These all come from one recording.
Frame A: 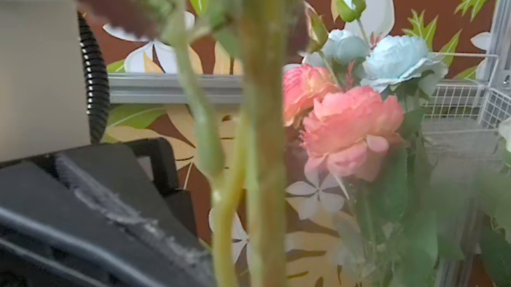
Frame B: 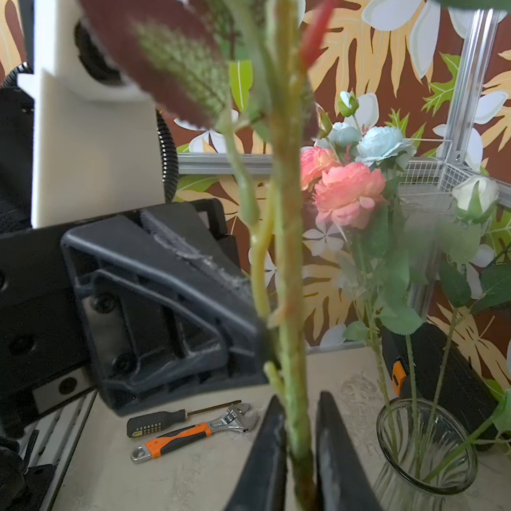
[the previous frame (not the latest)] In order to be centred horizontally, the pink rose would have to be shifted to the left.
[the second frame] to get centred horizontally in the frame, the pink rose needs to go left.
